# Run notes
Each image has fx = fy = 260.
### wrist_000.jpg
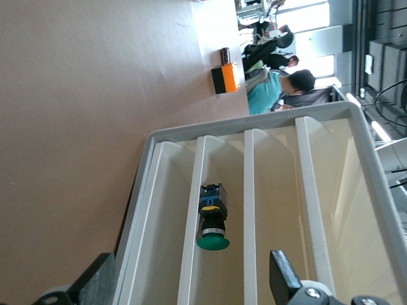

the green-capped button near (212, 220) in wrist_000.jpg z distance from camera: 12in
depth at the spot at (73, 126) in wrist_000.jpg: 10in
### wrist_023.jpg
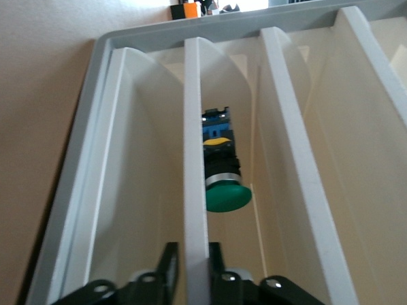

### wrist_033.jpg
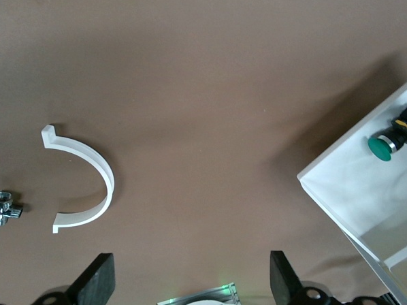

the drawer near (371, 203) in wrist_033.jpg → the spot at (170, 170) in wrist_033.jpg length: 14in
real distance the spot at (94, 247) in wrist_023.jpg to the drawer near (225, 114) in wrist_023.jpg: 5in
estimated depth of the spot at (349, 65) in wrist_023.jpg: 8in
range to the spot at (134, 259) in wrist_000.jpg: 12in
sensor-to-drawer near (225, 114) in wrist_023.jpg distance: 8in
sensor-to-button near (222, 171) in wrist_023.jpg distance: 7in
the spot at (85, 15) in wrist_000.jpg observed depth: 12in
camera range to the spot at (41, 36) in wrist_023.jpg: 6in
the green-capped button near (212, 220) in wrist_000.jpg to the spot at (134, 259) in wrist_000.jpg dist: 4in
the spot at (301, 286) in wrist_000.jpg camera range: 4in
